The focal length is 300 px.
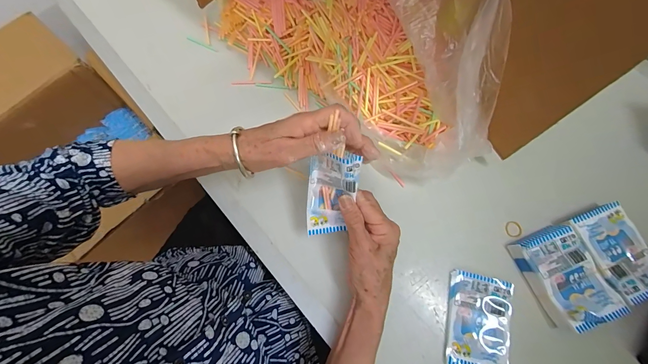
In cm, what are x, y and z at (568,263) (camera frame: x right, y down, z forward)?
(28.8, 9.6, 35.3)

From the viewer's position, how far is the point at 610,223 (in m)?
0.365

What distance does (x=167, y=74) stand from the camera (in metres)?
0.478

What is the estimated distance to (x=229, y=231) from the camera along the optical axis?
0.535 m

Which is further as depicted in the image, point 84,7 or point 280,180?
point 84,7

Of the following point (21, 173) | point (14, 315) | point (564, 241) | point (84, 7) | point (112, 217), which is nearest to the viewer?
point (14, 315)

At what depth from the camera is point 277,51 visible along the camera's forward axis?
0.467 meters

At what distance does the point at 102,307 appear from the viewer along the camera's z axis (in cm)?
23.5

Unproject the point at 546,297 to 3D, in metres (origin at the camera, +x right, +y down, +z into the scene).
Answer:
(0.262, 0.137, 0.352)

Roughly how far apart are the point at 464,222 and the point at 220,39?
474mm

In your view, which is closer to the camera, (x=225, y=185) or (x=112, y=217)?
(x=225, y=185)

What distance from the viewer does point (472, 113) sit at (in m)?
0.318

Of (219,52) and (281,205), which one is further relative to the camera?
(219,52)

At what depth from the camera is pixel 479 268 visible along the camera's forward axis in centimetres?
37.7

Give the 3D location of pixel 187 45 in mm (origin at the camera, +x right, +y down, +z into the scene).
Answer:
(-225, -226, 494)

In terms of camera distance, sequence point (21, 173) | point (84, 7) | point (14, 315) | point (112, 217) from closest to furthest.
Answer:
point (14, 315)
point (21, 173)
point (112, 217)
point (84, 7)

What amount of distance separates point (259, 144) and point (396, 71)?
0.843 ft

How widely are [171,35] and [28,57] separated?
35.6cm

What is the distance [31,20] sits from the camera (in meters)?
0.599

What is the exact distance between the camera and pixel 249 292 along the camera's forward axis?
399mm

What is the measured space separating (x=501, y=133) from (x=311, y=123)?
0.755 ft

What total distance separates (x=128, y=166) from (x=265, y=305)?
9.40 inches

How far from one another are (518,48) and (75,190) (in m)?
0.464
